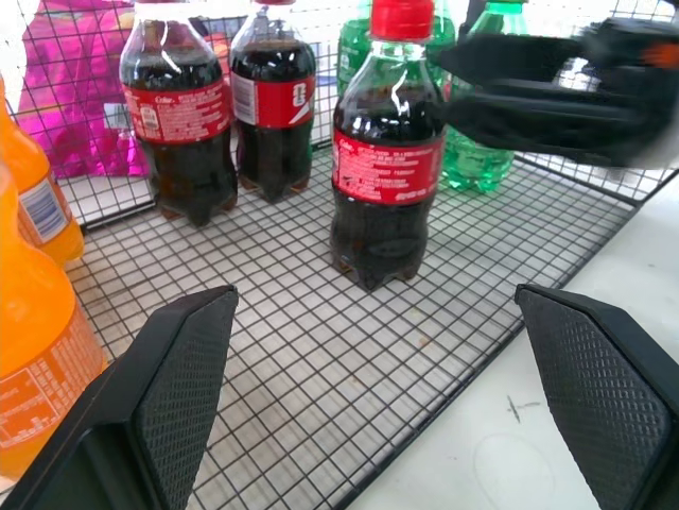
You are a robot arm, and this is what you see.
camera distance difference the bottle @ (387, 159) vs the spot at pixel (163, 404): 14.9 centimeters
farther target (the spot at pixel (189, 124), the spot at pixel (84, 361)): the spot at pixel (189, 124)
the spot at pixel (346, 299) camera depth: 26.4 centimeters
the spot at pixel (651, 194) camera range: 37.4 centimeters
